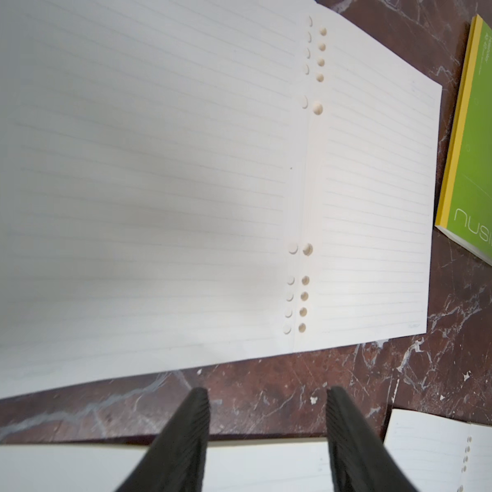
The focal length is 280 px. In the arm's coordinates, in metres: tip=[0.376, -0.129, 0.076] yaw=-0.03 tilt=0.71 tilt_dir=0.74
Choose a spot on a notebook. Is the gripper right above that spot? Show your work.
Notebook: pixel (205, 197)
Where the gripper would land: (208, 346)
Offset right in the picture ~ -0.002 m
Offset up in the picture ~ 0.074 m
Picture right, in the arm's axes = (cos(yaw), sin(yaw)) = (cos(-0.03), sin(-0.03)) = (1.000, -0.030)
Picture up, in the arm's axes = (-sin(yaw), cos(yaw)) = (0.030, 1.000)
Move = offset right * picture right + offset up * picture up = -0.002 * (1.000, -0.030) + 0.074 * (0.030, 1.000) = (0.000, 0.074) m
Target = tip + move = (0.376, -0.129) + (0.000, 0.074) = (0.376, -0.055) m
Distance to move = sqrt(0.000**2 + 0.074**2) = 0.074 m
Lined up (within 0.02 m)? 0.074 >= 0.02, so no
